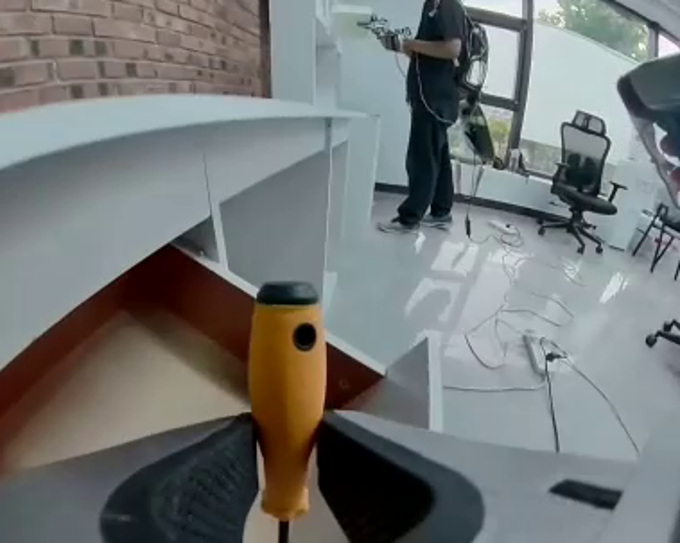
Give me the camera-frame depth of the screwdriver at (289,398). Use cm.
~8.9 centimeters
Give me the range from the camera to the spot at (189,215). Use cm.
~18.9 centimeters
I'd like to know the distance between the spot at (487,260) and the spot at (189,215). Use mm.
~2026 millimeters
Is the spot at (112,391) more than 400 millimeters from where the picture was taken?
no
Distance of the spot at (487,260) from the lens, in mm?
~1859 millimeters
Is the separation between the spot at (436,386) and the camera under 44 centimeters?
yes
